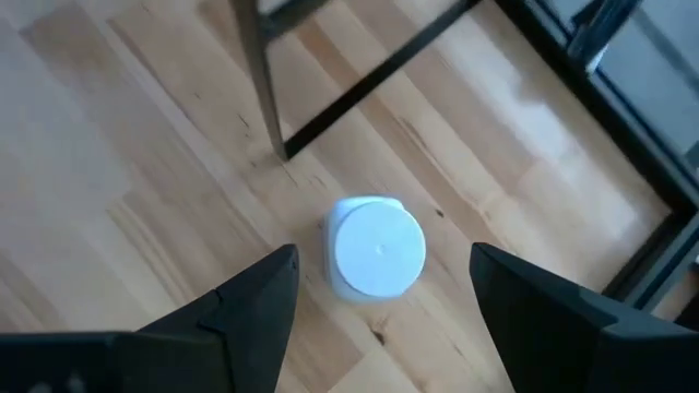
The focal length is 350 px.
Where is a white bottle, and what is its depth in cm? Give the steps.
Location: (375, 238)
Edge pixels: (375, 197), (375, 300)
Apparent size = 300 − 197 = 103 px
True size ≈ 4.1 cm
Distance = focal length × true size ÷ apparent size = 350 × 4.1 ÷ 103 = 13.9 cm
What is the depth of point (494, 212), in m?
0.252
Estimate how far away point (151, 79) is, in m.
0.223
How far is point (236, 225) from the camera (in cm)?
22.0
